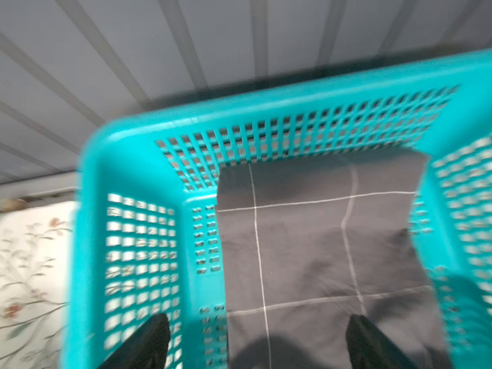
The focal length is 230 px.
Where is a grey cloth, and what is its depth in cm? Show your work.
Position in the image: (329, 237)
Edges: (226, 288), (424, 272)
Size in pixels = √((424 − 226)² + (288 − 272)²) = 199 px
True size ≈ 17.6 cm
Distance from the camera = focal length × true size ÷ size in pixels = 230 × 17.6 ÷ 199 = 20.3 cm
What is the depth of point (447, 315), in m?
0.22
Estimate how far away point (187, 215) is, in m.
0.25
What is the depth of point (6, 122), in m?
0.19
